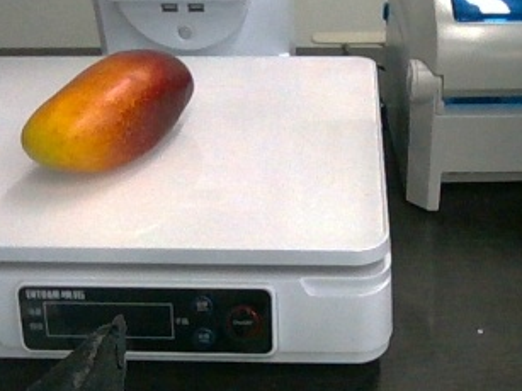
Question: How much is the width of the mango?
a: 5.9 cm
b: 3.7 cm
c: 2.3 cm
d: 1.4 cm
Answer: a

Question: Compute the depth of the mango in camera coordinates.
a: 38.6 cm
b: 68.2 cm
Answer: a

